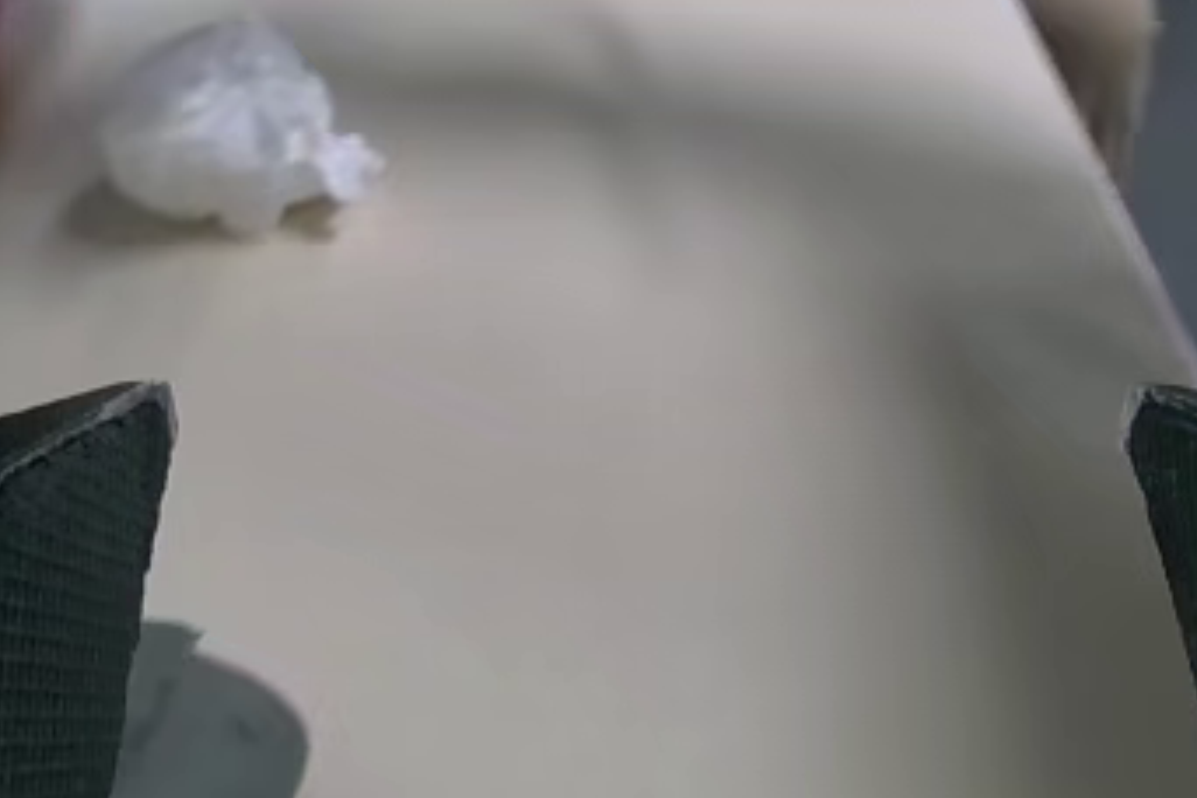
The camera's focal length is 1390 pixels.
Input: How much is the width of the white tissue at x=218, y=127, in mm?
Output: 54 millimeters
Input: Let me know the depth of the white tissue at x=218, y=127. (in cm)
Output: 34.0 centimeters
